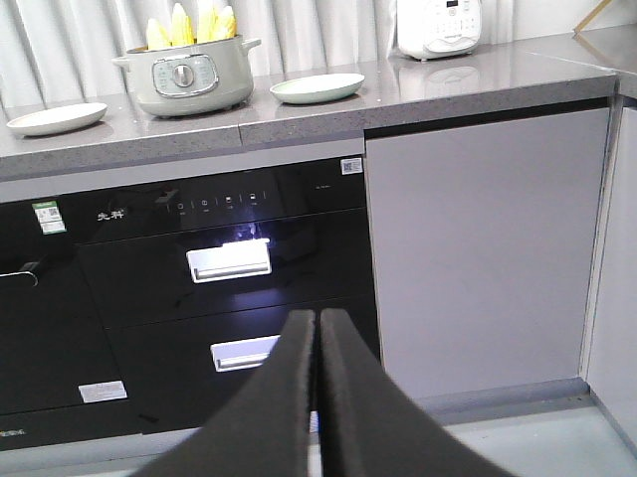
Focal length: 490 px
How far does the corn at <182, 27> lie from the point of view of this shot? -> 110.1 cm
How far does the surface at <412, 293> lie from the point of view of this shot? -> 108.6 cm
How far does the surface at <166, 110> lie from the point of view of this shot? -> 106.0 cm
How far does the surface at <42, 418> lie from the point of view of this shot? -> 124.5 cm
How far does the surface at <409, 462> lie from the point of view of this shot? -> 6.1 cm
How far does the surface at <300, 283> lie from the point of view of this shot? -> 110.9 cm
